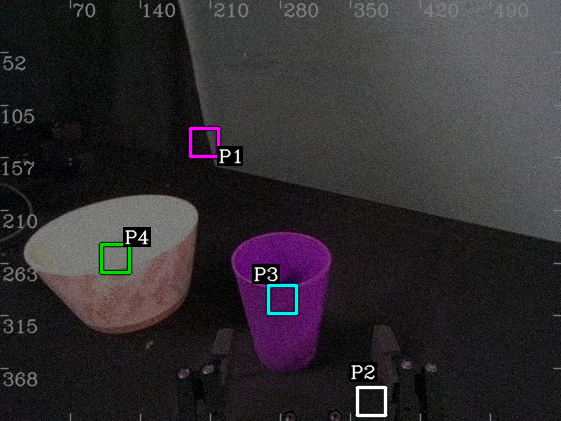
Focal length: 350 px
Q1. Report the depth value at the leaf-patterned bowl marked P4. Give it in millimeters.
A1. The camera is 343 millimetres from the leaf-patterned bowl marked P4.

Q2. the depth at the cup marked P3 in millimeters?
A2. That's 206 millimetres.

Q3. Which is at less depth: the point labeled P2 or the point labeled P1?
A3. The point labeled P2 is the nearer one.

